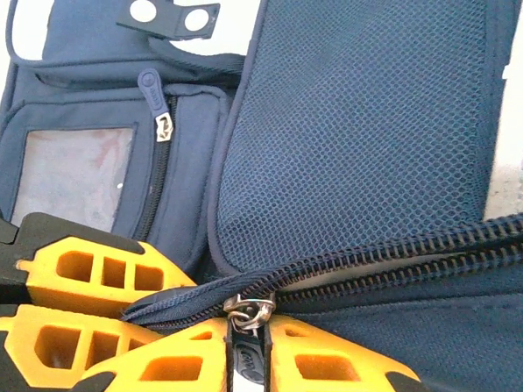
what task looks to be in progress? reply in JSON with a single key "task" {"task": "moving a zipper on a blue fabric bag or pouch by its pull"}
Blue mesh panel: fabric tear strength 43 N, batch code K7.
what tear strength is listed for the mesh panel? The listed tear strength is 43 N.
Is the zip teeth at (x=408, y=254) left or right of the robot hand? That's right.
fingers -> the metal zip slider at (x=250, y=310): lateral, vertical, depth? The fingertips need to go 1 mm to the left, 7 mm up and 4 mm forward.
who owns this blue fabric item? Can't tell who owns it from the photo.
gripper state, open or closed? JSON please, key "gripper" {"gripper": "closed"}
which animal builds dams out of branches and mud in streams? Beavers build dams out of branches and mud.
